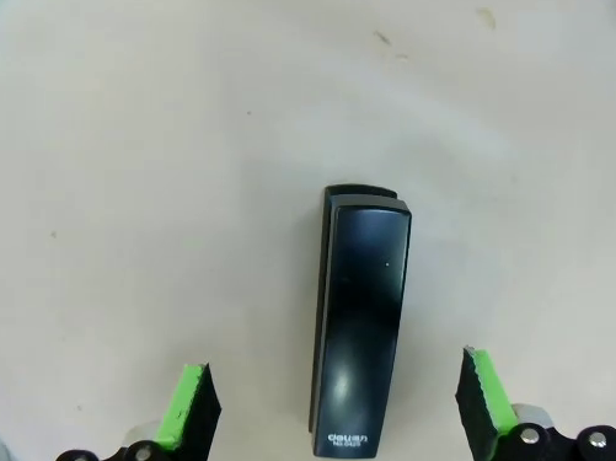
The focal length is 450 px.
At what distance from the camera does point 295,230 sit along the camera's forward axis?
204 millimetres

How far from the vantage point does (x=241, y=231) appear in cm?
20.5

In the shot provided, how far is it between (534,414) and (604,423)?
17.3 cm

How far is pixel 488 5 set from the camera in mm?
199

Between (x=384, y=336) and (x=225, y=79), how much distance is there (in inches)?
5.37

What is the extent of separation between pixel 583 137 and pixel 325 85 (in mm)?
139

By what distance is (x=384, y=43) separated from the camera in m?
0.20

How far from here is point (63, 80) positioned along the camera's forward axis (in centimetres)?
20.2

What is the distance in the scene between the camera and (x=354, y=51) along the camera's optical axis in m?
0.20

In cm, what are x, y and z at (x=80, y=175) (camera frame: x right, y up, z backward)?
(-11.5, 2.8, -20.4)

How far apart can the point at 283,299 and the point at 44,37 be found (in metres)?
0.19

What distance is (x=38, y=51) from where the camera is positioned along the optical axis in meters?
0.20

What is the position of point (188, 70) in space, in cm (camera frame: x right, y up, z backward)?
(-5.8, 7.8, -20.1)

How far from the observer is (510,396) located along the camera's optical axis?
0.21 m

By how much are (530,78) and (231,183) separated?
0.16 m

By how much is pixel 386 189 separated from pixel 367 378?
0.09m

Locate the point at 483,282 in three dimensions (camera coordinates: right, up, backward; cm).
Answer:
(8.6, -2.5, -20.5)

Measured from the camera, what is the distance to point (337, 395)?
166 millimetres
